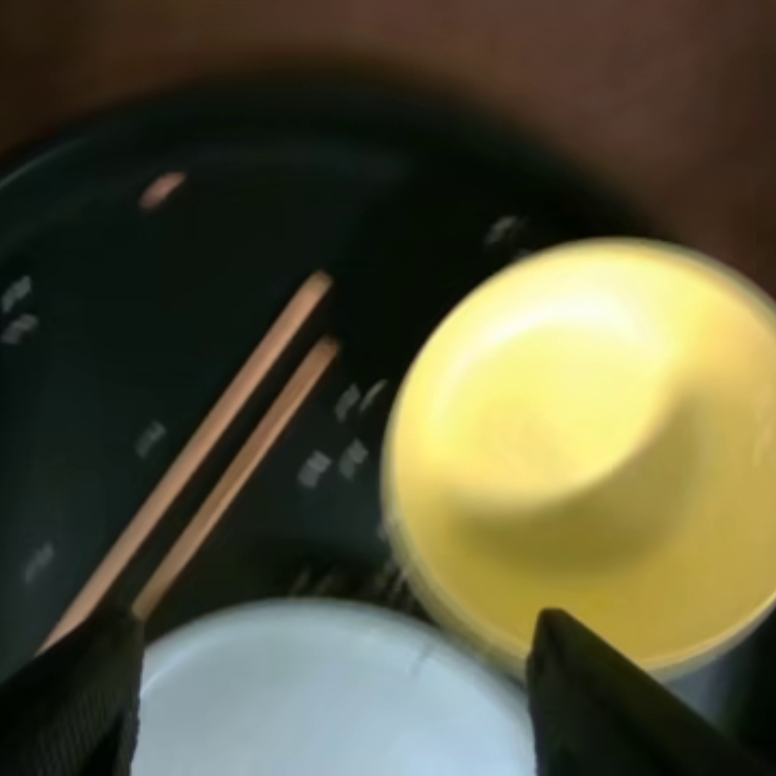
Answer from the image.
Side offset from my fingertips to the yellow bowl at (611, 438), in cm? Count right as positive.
+9.0
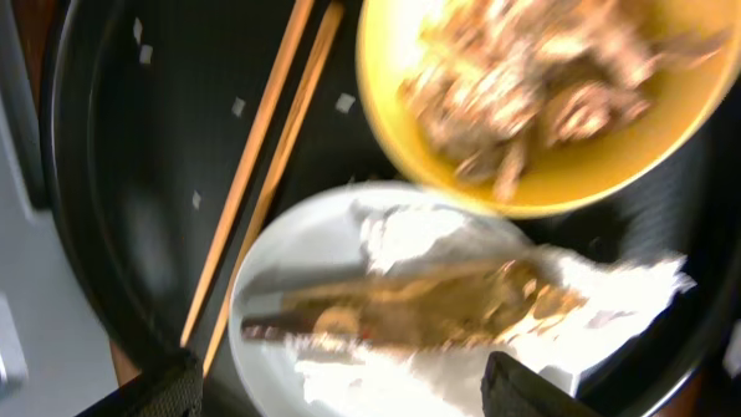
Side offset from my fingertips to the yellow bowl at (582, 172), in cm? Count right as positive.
+9.0
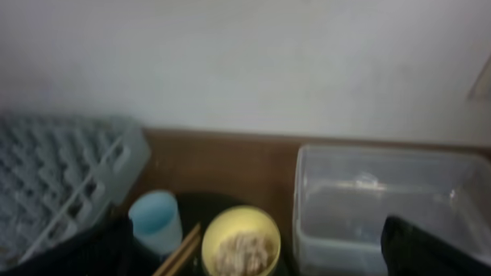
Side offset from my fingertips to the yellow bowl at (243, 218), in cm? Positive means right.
-2.3
